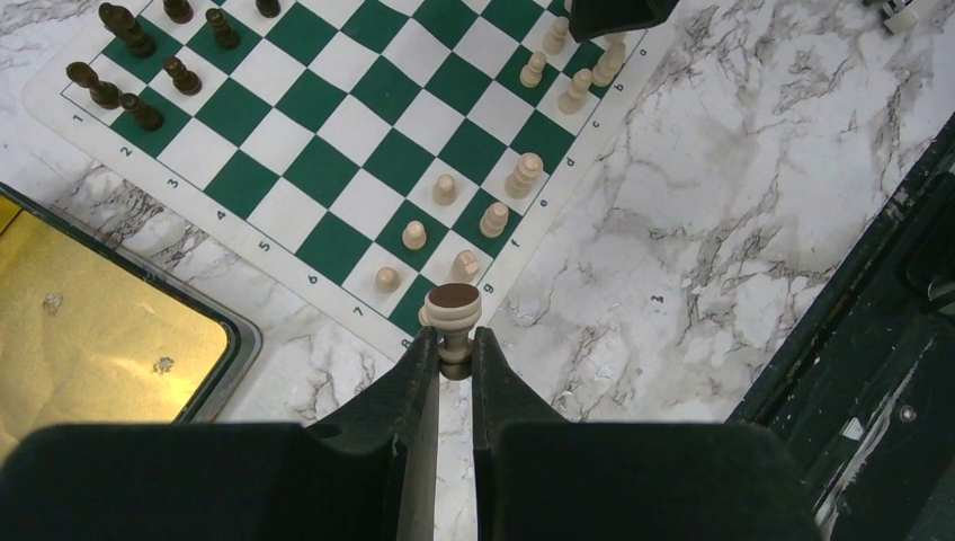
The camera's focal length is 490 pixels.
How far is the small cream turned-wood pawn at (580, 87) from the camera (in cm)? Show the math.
Actual size ≈ 3.6 cm
Edges: (563, 113), (591, 72)
Apparent size = √((591 − 563)² + (113 − 72)²) = 50 px
Distance = focal length × actual size ÷ apparent size = 490 × 3.6 ÷ 50 = 35.3 cm
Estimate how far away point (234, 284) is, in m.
0.312
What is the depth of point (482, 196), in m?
0.342
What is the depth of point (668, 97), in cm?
37.4
